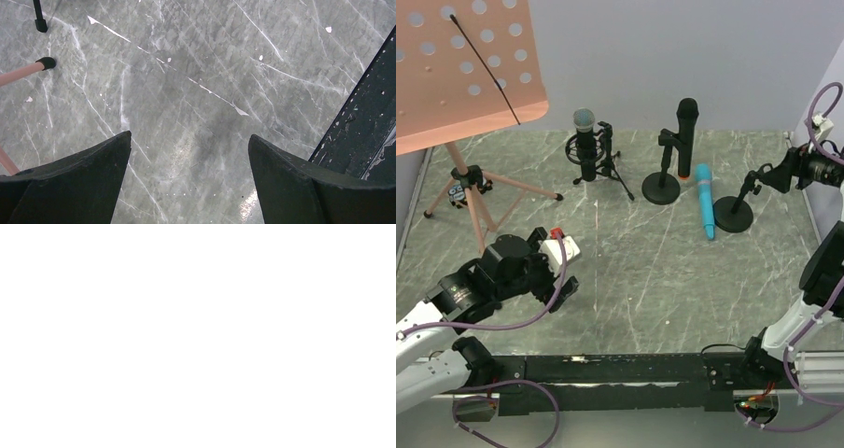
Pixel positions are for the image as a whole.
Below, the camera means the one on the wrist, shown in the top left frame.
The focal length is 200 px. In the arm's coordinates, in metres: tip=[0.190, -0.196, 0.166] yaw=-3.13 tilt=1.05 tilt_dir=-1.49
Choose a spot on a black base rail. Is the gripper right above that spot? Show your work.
Black base rail: pixel (366, 119)
Spot straight below the gripper: (207, 141)
Error right in the image ≈ 0.219 m
Error up in the image ≈ 0.030 m
Image right, in the arm's axes = (cos(yaw), sin(yaw)) = (cos(-3.13), sin(-3.13)) = (-1.000, -0.012)
Image up, in the arm's axes = (-sin(yaw), cos(yaw)) = (0.012, -1.000)
Move = error right · image right + error up · image up = 0.219 · (-1.000, -0.012) + 0.030 · (0.012, -1.000) = (-0.219, -0.033) m
Target = tip + move = (0.190, -0.196) + (-0.219, -0.033) = (-0.029, -0.229) m
Length of the move = √((-0.219)² + (-0.033)²) = 0.221 m
Lined up (within 0.02 m)? 0.221 ≥ 0.02, so no
